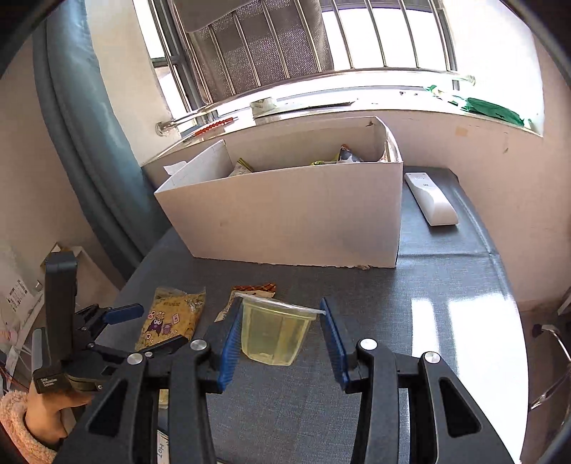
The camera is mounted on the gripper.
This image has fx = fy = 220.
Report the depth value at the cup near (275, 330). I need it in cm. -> Maybe 10.4 cm.
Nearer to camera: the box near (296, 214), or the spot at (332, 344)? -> The spot at (332, 344).
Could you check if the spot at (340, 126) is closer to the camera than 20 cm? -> no
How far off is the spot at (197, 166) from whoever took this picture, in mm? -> It's roughly 330 mm from the lens.
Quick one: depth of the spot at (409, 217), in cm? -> It's roughly 26.4 cm from the lens.
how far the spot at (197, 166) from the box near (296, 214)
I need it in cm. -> That's roughly 22.5 cm.
